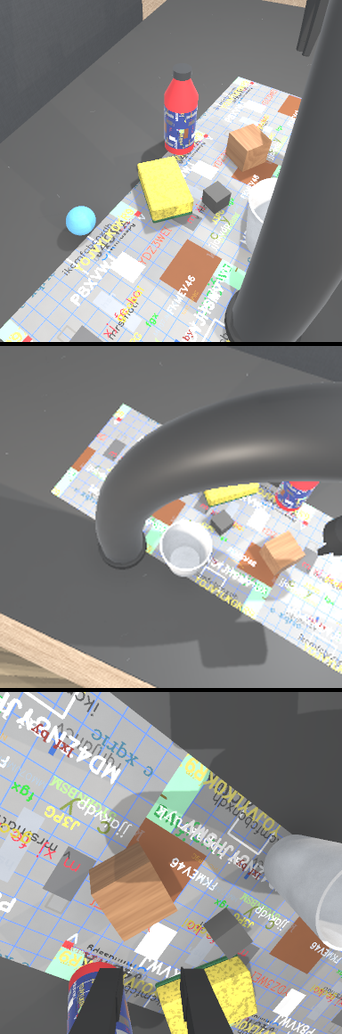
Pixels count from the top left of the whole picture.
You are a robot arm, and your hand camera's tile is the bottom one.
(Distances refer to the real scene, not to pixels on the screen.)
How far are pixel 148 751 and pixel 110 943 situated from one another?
0.623 ft

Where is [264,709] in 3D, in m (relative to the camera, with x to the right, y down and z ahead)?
(0.081, -0.134, 0.279)

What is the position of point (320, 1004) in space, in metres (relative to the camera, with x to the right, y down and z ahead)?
(0.204, 0.194, 0.445)

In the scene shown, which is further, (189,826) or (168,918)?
(168,918)

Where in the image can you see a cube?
[130, 891]

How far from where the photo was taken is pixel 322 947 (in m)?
0.41

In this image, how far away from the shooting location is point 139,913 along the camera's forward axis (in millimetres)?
257

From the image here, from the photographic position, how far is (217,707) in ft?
0.88

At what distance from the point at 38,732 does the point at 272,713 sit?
199 millimetres

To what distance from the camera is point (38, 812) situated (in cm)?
25.8

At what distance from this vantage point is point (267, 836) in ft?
1.07

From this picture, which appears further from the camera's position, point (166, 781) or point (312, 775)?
point (312, 775)

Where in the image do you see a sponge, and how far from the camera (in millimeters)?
(225, 987), 336 millimeters

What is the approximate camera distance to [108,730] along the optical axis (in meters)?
0.25

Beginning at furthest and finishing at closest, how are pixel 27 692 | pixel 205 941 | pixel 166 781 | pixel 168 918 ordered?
pixel 205 941 → pixel 168 918 → pixel 166 781 → pixel 27 692

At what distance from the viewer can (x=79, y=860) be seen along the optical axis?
0.28 m

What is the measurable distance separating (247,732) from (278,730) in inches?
1.17

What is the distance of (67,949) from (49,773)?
0.17 metres

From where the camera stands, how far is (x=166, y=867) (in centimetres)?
30.8
